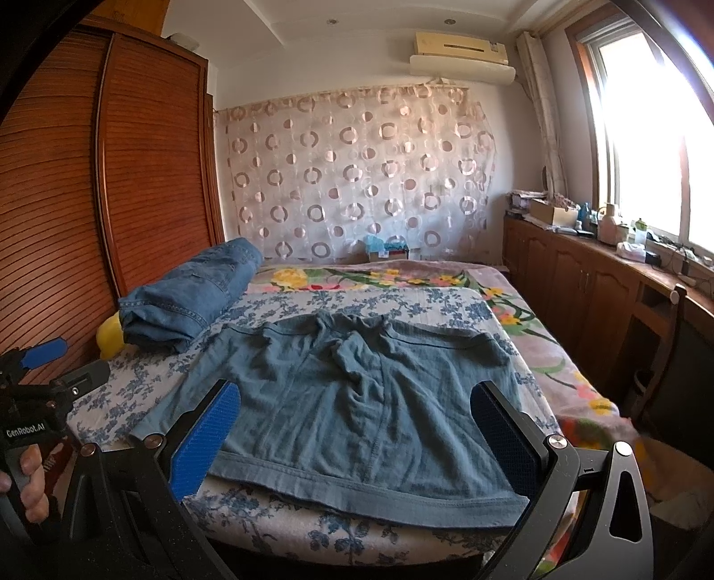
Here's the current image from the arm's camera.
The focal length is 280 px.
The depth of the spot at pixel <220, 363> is 33 cm.
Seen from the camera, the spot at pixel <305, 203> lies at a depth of 209 cm.
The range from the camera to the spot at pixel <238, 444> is 22 cm.
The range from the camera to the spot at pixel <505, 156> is 176 cm.
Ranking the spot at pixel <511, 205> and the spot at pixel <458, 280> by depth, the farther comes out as the spot at pixel <511, 205>.
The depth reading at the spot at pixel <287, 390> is 28 cm.
